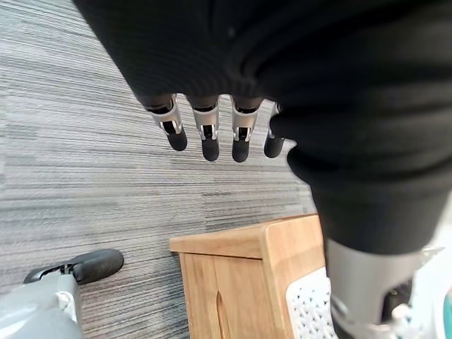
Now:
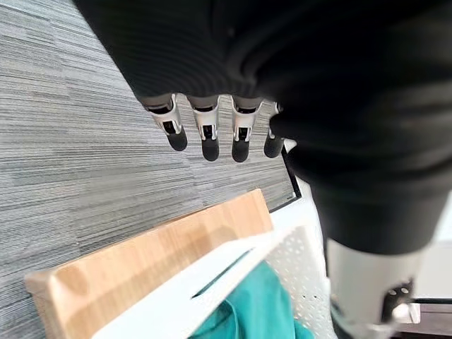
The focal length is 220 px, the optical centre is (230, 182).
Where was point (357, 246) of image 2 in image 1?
on the gripper
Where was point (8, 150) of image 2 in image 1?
hidden
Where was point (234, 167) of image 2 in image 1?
hidden
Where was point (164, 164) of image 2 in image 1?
[271, 168]
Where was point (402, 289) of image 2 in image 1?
on the gripper
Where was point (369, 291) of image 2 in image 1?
on the gripper
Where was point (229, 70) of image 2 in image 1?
on the gripper
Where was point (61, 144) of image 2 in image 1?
hidden
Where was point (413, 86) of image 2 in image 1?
on the gripper
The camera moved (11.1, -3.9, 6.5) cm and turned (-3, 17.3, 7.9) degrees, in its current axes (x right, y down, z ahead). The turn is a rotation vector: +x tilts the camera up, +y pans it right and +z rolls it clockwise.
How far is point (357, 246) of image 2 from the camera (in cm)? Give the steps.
In image 1: it moves with the camera, so can't triangulate
Estimated depth ≈ 6.6 cm
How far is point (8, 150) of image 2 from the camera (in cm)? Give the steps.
In image 1: hidden, so can't triangulate
Estimated depth ≈ 45.4 cm
